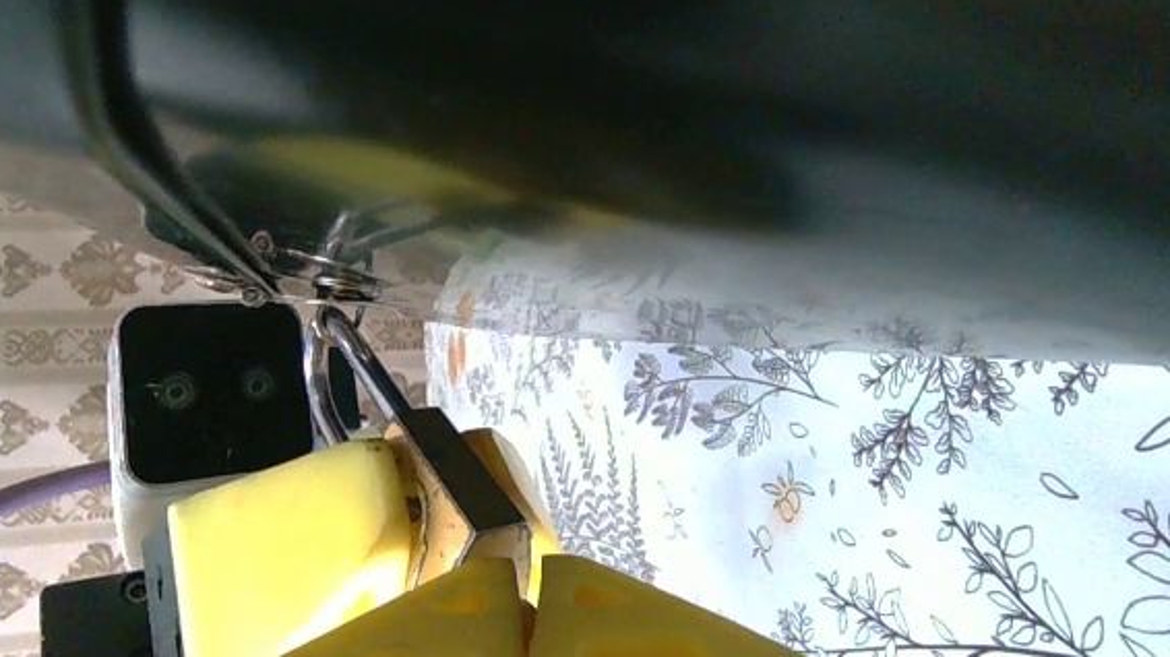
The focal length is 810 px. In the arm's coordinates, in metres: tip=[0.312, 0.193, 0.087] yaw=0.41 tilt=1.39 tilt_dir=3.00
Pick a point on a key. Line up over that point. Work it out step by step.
Key: pixel (462, 511)
Where the gripper would land: (1058, 556)
Offset right in the image ≈ -0.003 m
Offset up in the image ≈ 0.010 m
Image right, in the arm's axes = (cos(yaw), sin(yaw)) = (cos(0.41), sin(0.41)) = (0.917, 0.399)
Image up, in the arm's axes = (-sin(yaw), cos(yaw)) = (-0.399, 0.917)
Move = offset right × image right + offset up × image up = -0.003 × (0.917, 0.399) + 0.010 × (-0.399, 0.917) = (-0.007, 0.008) m
Goal = tip + move = (0.312, 0.193) + (-0.007, 0.008) = (0.305, 0.201) m
Length of the move = √((-0.007)² + 0.008²) = 0.011 m
Lined up before moving (within 0.02 m)? 0.011 < 0.02, so yes
